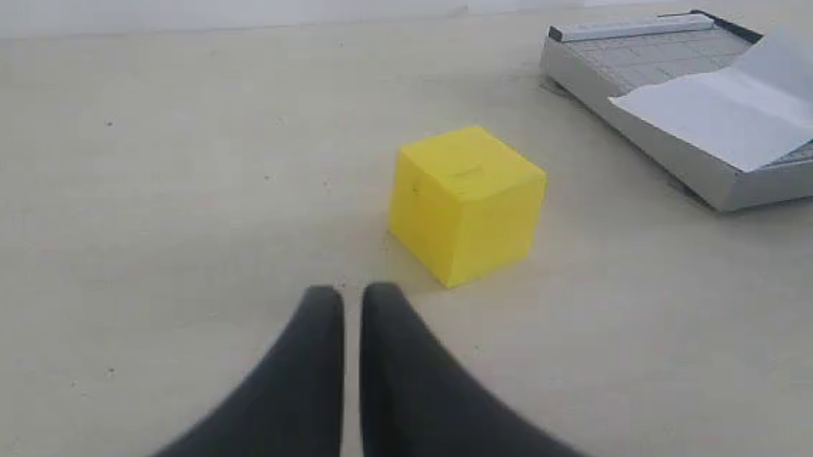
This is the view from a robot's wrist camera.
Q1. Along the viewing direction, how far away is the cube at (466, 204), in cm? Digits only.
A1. 35.6

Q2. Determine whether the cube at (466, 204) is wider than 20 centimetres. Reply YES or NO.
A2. NO

